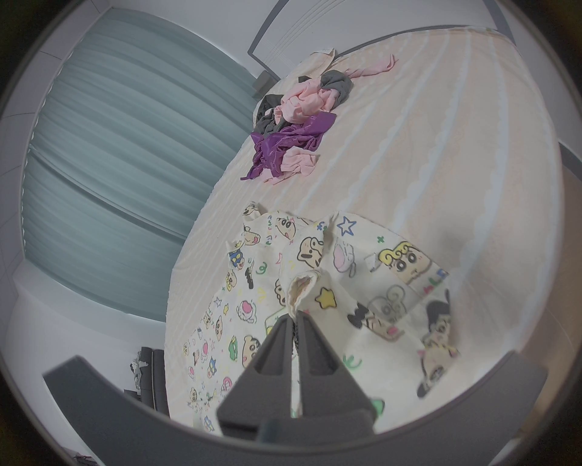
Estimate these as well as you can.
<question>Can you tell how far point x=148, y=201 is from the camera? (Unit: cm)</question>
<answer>about 114.7 cm</answer>
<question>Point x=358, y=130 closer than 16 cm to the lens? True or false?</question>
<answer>false</answer>
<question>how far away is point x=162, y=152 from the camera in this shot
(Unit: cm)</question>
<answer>about 103.6 cm</answer>
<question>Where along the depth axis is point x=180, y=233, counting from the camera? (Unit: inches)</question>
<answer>about 56.2 in</answer>
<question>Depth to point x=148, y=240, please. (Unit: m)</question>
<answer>about 1.278 m</answer>
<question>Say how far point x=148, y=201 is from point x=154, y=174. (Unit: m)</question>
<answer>about 0.267 m</answer>
